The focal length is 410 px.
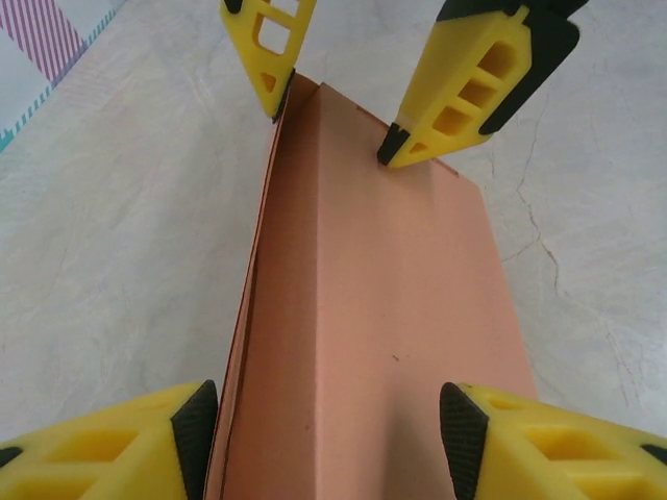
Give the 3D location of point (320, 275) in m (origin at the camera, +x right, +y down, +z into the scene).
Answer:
(-0.002, 0.006, 0.109)

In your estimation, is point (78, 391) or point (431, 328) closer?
point (431, 328)

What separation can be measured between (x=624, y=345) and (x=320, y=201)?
0.500 ft

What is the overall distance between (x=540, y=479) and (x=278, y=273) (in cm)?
8.1

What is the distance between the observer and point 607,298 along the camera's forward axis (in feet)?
0.62

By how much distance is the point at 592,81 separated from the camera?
27.1 cm

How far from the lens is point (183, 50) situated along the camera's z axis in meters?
0.43

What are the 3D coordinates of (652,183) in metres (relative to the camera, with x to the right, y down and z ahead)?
(0.175, -0.036, 0.218)

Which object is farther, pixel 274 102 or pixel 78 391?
pixel 78 391

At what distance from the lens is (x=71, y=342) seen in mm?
245

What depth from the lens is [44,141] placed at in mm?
389

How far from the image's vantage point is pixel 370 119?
173mm

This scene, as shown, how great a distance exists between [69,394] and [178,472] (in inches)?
7.87

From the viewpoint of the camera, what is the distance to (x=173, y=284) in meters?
0.25

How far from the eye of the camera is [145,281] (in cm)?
25.9

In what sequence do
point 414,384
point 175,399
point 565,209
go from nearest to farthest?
point 175,399, point 414,384, point 565,209

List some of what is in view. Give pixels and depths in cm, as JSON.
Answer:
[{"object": "paper box", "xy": [386, 281], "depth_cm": 12.3}]

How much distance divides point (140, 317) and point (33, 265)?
114mm
